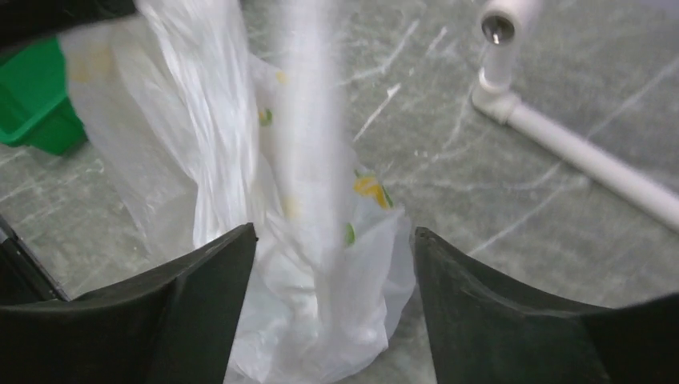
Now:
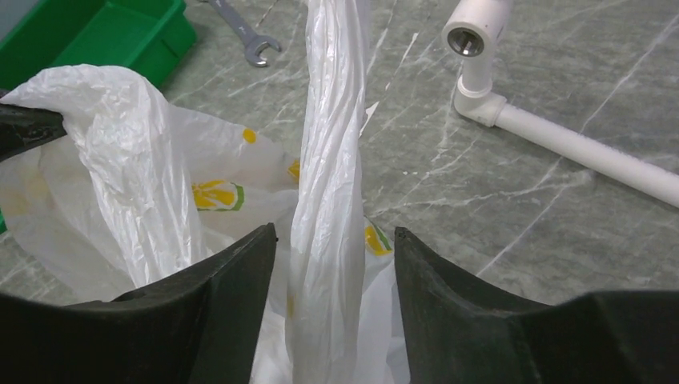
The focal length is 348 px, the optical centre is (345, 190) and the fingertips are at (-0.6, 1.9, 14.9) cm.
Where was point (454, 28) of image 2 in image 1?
[489, 16]
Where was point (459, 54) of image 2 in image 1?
[489, 41]
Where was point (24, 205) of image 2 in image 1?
[85, 75]
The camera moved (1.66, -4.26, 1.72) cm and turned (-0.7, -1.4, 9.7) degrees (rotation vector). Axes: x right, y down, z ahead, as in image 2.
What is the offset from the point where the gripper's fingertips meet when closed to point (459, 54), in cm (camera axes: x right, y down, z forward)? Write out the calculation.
Match in image 1: (489, 41)
Lens distortion: small
Corrected for the turn = (489, 41) rotated by (0.7, 1.4, -9.7) degrees = (472, 11)
Disparity in y = 11 - 54 = -43 px
Pixels from centre = 11 - 190 = -179 px
Depth = (focal length × move down - pixels from centre × move ahead) / disparity = (348 × (-4.26) - (-179) × 1.72) / (-43) = (-1482.48 - (-307.88)) / (-43) = -1174.6 / (-43) = 27.3 cm
Right of the camera = (x - centre x) × depth / focal length = (459 - 345) × 27.3 / 348 = 8.9 cm
Down from the camera = (y - centre y) × depth / focal length = (54 - 190) × 27.3 / 348 = -10.7 cm
Offset = (right, down, depth) - fingertips = (8.9, -10.7, 27.3) - (-0.6, 1.9, 14.9) = (9.5, -12.6, 12.4) cm
Is that point where the fingertips would close? no
